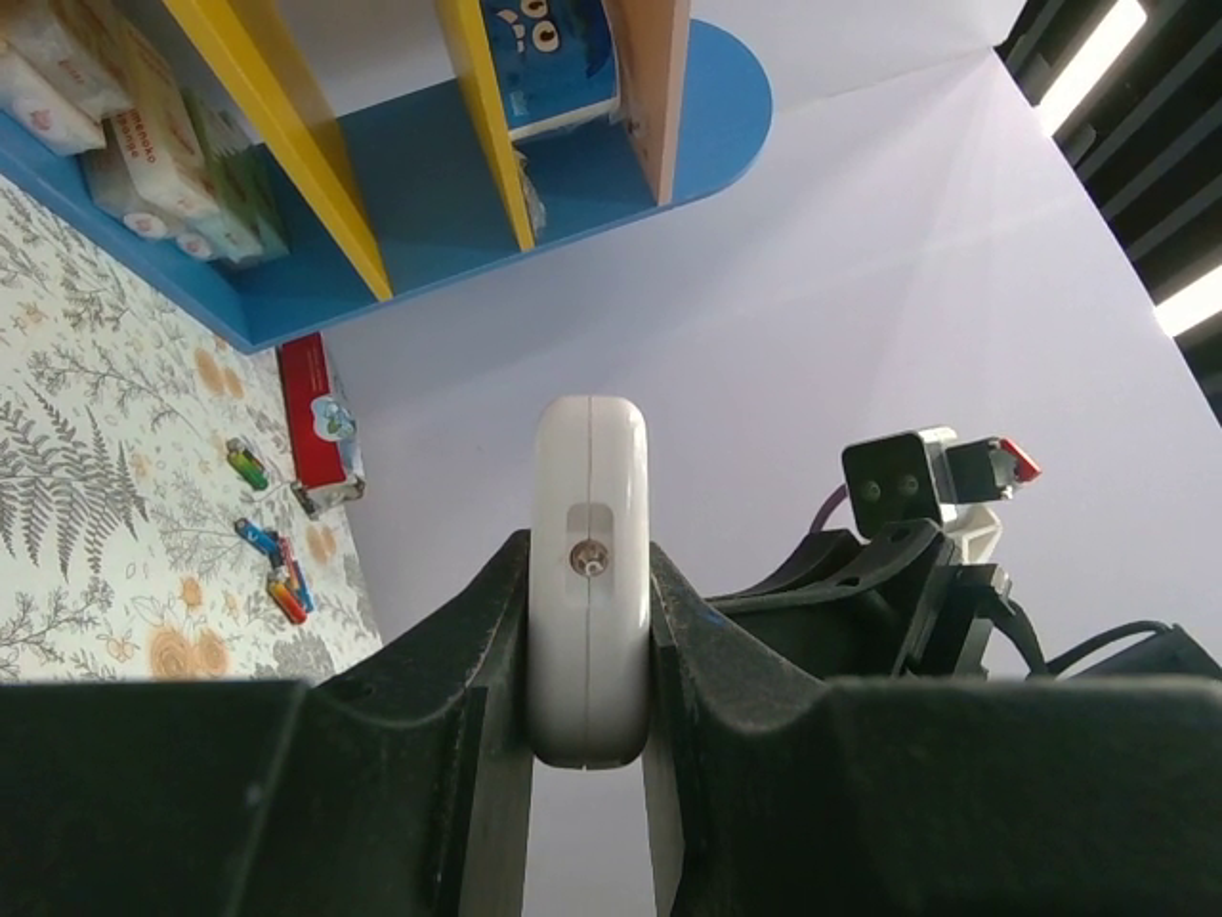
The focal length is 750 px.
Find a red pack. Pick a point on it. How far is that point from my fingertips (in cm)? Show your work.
Where the fingertips would meet: at (589, 556), depth ≈ 14.9 cm
Red pack: at (329, 467), depth ≈ 70.3 cm
Forward = object depth - fingertip depth = 70.3 - 14.9 = 55.4 cm
Right of the fingertips ≈ -24.9 cm
Down from the fingertips ≈ -1.6 cm
Distance = √(forward² + right² + down²) = √(55.4² + (-24.9)² + (-1.6)²) = 60.8 cm
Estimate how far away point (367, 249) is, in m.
0.616
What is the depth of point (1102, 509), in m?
0.817
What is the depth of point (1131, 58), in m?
2.055
